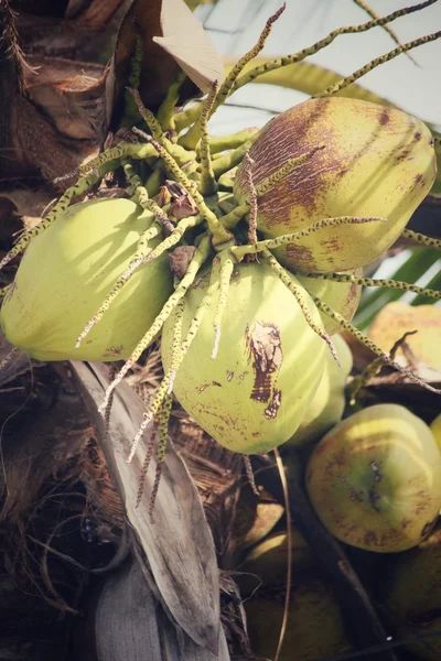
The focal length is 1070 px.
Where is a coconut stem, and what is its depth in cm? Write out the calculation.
Position in the image: (163, 313)
Endpoints: (99, 410), (210, 242)
Span in the image = sqrt((210 - 99)^2 + (410 - 242)^2) = 201 px
Real span: about 21.6 cm
Distance from the camera = focal length * real span / span in the image = 1070 * 21.6 / 201 = 115.0 cm
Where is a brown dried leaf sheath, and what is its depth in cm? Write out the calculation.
Position in the image: (172, 513)
Endpoints: (88, 364), (216, 650)
Span in the image = sqrt((216 - 88)^2 + (650 - 364)^2) = 313 px
Real span: about 41.8 cm
Distance from the camera = focal length * real span / span in the image = 1070 * 41.8 / 313 = 142.9 cm
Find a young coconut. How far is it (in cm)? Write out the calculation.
Position in the image: (340, 179)
Endpoints: (258, 220), (430, 134)
Span in the image = sqrt((430 - 258)^2 + (220 - 134)^2) = 192 px
Real span: about 21.5 cm
Distance from the camera = focal length * real span / span in the image = 1070 * 21.5 / 192 = 119.8 cm
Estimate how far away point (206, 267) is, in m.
1.24
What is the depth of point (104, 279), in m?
1.19
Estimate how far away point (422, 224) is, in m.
1.72
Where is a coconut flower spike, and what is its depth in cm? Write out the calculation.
Position in the image: (175, 358)
Endpoints: (129, 459), (215, 270)
Span in the image = sqrt((215 - 129)^2 + (459 - 270)^2) = 208 px
Real span: about 21.2 cm
Distance from the camera = focal length * real span / span in the image = 1070 * 21.2 / 208 = 109.1 cm
